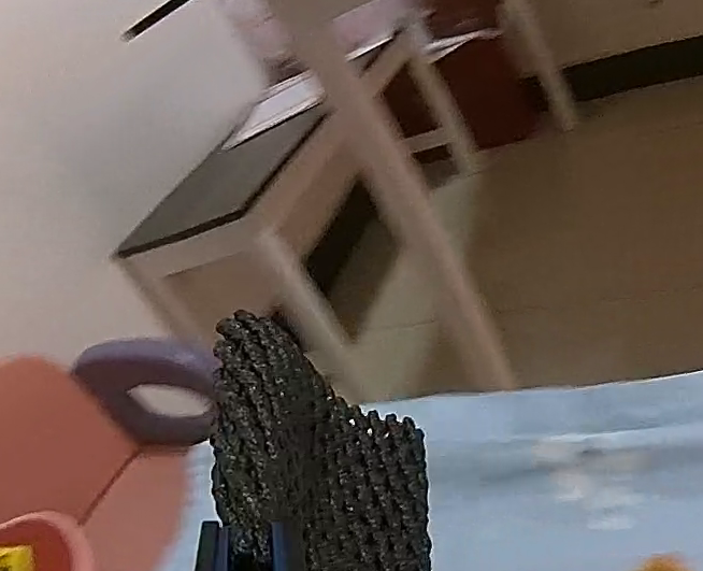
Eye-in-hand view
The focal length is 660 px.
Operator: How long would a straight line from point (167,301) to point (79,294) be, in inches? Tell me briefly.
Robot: About 6.6 inches apart.
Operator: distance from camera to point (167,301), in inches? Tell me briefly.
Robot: About 44.9 inches from the camera.
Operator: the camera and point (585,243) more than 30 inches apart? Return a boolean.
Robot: true
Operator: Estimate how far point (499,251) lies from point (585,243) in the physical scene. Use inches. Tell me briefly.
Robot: Just about 7.8 inches.
